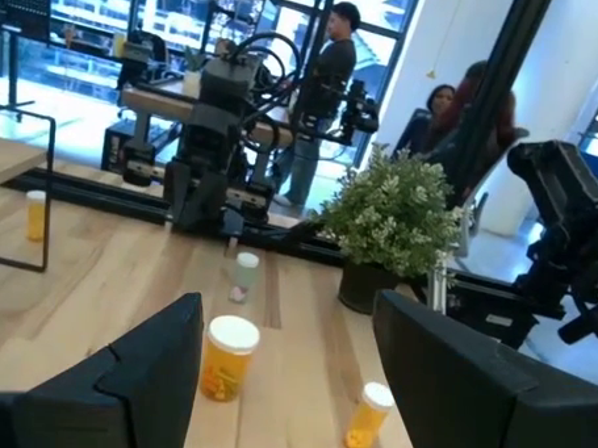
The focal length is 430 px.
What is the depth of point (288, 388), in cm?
42.3
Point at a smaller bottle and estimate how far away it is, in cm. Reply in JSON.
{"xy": [377, 397], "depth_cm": 35.0}
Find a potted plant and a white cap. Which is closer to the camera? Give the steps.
Potted plant: at (385, 218), depth ≈ 50.3 cm
White cap: at (234, 333), depth ≈ 37.3 cm
Comparison: 37.3 < 50.3
Closer to the camera: white cap
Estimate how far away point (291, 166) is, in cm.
296.5
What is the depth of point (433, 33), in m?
3.662
